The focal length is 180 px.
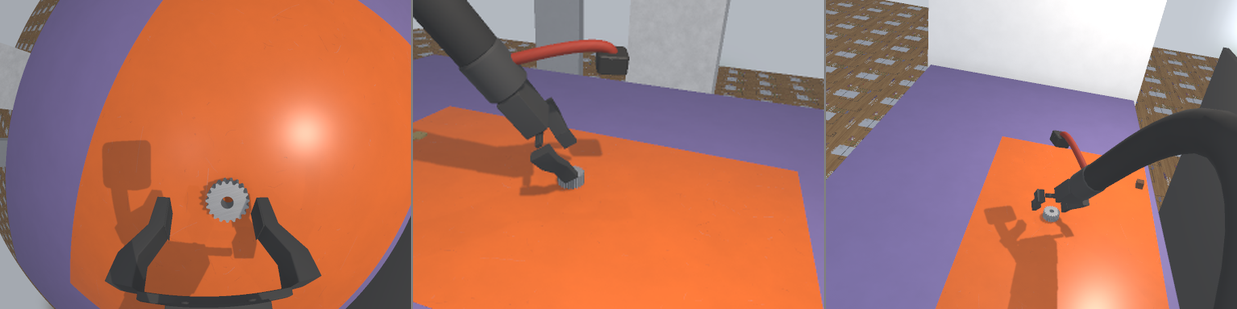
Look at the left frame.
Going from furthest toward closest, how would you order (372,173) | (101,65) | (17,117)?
(17,117) > (101,65) > (372,173)

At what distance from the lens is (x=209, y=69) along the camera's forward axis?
15.9cm

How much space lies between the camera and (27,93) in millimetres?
226

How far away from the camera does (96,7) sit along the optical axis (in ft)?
0.60

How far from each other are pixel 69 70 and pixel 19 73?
1.66m

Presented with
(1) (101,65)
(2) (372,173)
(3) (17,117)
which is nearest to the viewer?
(2) (372,173)

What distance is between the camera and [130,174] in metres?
0.18

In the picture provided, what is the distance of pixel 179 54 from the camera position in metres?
0.16

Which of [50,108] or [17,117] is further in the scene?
[17,117]

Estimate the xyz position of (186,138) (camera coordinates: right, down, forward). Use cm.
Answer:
(-1.8, -1.5, 16.7)

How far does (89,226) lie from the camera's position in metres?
0.20

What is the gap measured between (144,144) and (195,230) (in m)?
0.10

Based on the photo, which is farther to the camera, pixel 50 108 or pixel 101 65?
pixel 50 108

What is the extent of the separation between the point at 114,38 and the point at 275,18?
0.646 feet

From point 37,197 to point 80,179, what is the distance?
0.529 ft

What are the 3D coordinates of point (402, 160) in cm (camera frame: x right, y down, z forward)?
(23.7, 0.8, 12.1)

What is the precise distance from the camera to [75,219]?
204 mm

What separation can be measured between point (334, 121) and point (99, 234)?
0.31m

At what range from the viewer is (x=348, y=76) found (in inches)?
5.22

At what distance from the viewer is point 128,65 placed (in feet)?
0.57

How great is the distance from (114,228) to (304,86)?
264mm

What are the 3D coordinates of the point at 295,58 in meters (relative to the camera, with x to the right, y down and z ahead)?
(0.089, -0.094, 0.143)
